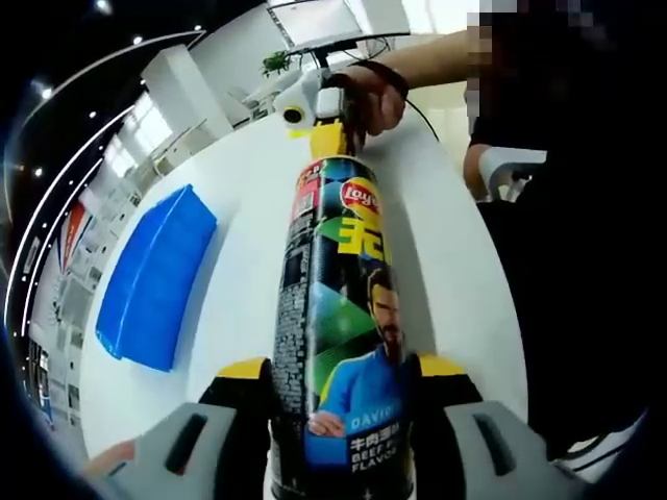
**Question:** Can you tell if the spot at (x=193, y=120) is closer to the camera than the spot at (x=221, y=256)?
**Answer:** No.

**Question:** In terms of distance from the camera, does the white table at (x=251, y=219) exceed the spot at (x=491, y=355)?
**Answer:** Yes.

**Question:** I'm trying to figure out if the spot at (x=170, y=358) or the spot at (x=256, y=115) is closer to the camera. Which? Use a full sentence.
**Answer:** Of the spot at (x=256, y=115) and the spot at (x=170, y=358), the one nearer the lens is the spot at (x=170, y=358).

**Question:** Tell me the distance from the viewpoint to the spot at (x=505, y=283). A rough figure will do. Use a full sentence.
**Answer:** Seen from the camera, the spot at (x=505, y=283) lies at a depth of 13 centimetres.

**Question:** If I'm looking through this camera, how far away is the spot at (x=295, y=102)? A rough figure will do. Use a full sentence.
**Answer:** The spot at (x=295, y=102) appears at a camera distance of 21 centimetres.

